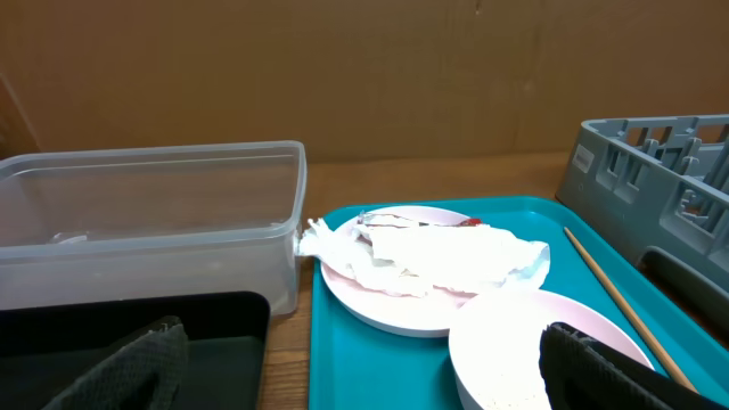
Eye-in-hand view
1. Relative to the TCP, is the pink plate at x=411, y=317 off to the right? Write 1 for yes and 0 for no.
1
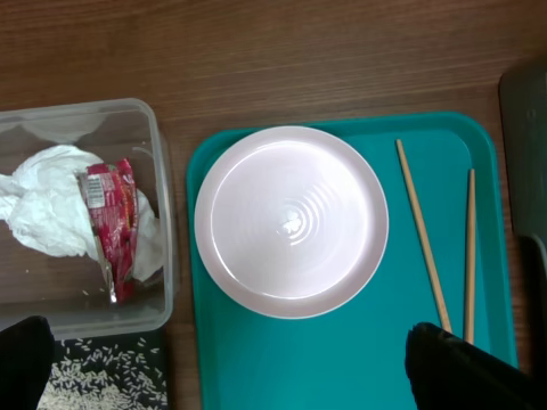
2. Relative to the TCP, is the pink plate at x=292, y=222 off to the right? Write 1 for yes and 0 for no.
1
